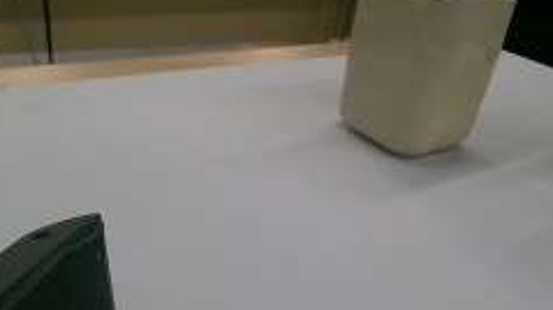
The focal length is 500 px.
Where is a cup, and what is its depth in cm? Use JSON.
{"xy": [431, 17], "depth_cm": 29.6}
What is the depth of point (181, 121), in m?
0.351
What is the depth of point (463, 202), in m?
0.315
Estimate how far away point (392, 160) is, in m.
0.347
